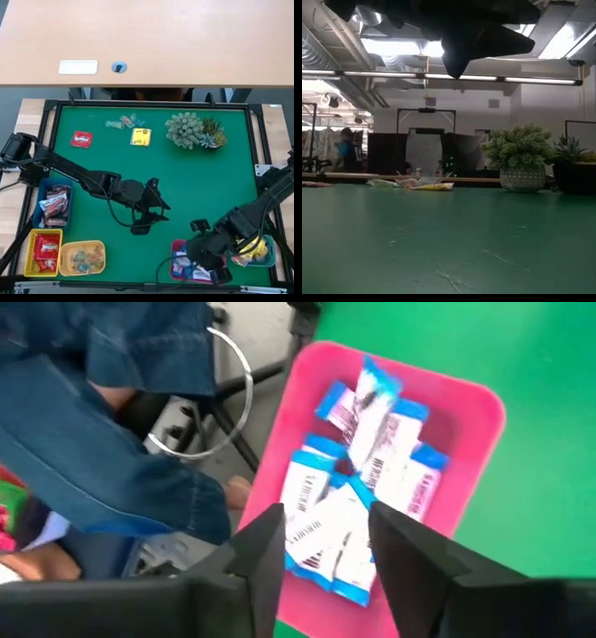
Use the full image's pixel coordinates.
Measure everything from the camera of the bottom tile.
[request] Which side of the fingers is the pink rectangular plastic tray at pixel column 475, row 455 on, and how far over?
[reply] 9.8 cm to the right
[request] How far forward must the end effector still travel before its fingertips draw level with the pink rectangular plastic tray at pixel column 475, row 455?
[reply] 7.9 cm
